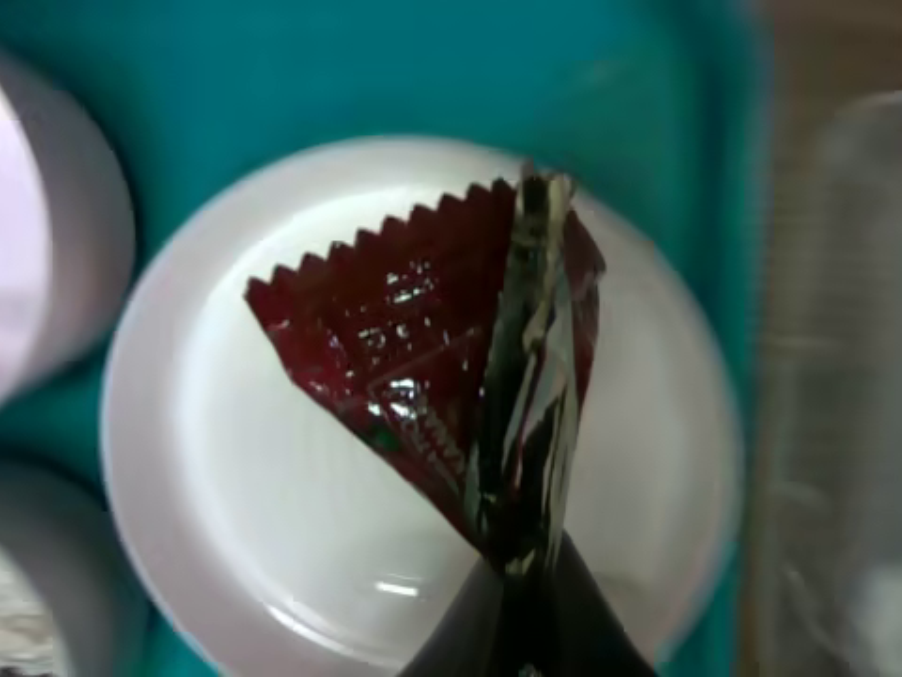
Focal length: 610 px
In the frame, the small white cup @ (14, 128) relative to the plate @ (301, 561) is on the left.
The depth of the plate @ (301, 561) relative to the small white cup @ (14, 128), from the camera's perspective: farther.
Along the image's vertical axis, the plate @ (301, 561) is displaced from the small white cup @ (14, 128) in this direction: down.
